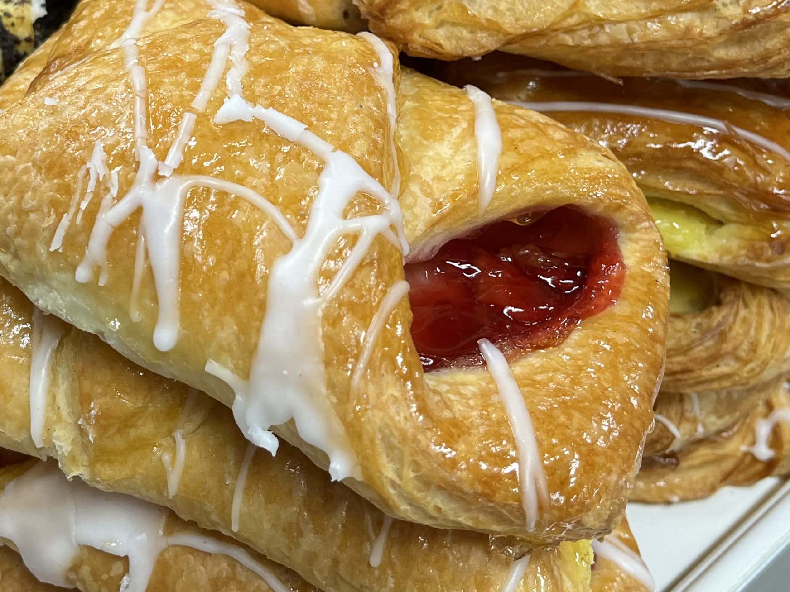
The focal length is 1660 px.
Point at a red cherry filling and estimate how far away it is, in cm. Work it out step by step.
Location: (514, 285)
Endpoints: (414, 326), (616, 245)
Size in the image = sqrt((616 - 414)^2 + (326 - 245)^2) = 218 px
True size: about 3.7 cm
Distance from the camera = focal length * true size / size in the image = 1660 * 3.7 / 218 = 28.2 cm
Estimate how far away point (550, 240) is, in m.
0.289
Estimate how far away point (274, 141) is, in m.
0.264
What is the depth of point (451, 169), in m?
0.278
